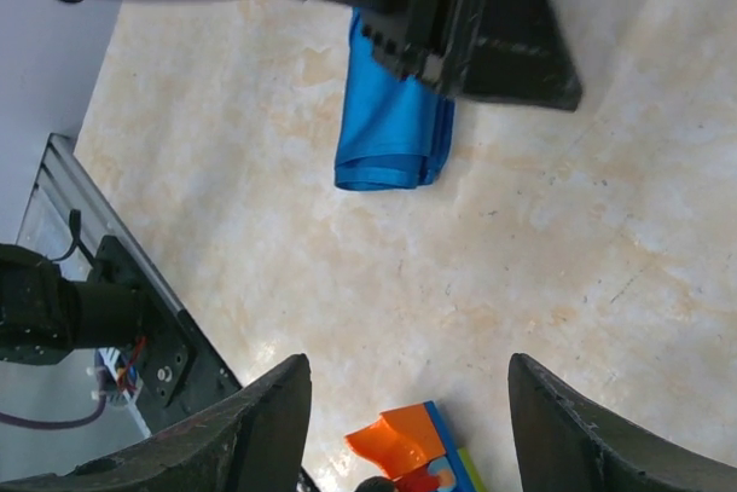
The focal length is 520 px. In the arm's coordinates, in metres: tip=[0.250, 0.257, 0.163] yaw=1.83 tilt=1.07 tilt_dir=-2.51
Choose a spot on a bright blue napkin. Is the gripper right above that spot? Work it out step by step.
Bright blue napkin: at (399, 119)
Going straight down, the gripper lands at: (573, 352)
Offset right in the image ≈ -0.087 m
Offset up in the image ≈ 0.134 m
Image right, in the arm's axes = (cos(yaw), sin(yaw)) = (cos(1.83), sin(1.83)) = (-0.256, 0.967)
Image up, in the arm's axes = (-sin(yaw), cos(yaw)) = (-0.967, -0.256)
Move = offset right × image right + offset up × image up = -0.087 × (-0.256, 0.967) + 0.134 × (-0.967, -0.256) = (-0.107, -0.118) m
Target = tip + move = (0.250, 0.257) + (-0.107, -0.118) = (0.143, 0.139) m
Length of the move = √((-0.107)² + (-0.118)²) = 0.159 m
Lined up (within 0.02 m)? 0.159 ≥ 0.02, so no
